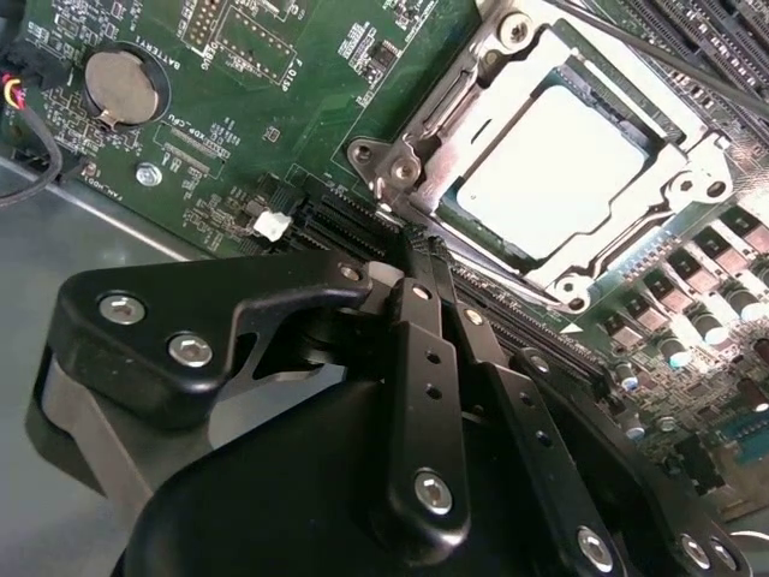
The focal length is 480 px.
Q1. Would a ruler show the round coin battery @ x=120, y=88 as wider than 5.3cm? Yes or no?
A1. no

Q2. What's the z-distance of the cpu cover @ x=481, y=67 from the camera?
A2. About 12.6cm from the camera.

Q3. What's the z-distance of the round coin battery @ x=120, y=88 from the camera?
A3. Roughly 13.2cm from the viewpoint.

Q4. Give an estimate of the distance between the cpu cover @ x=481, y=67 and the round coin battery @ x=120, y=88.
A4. Close to 9.9cm.

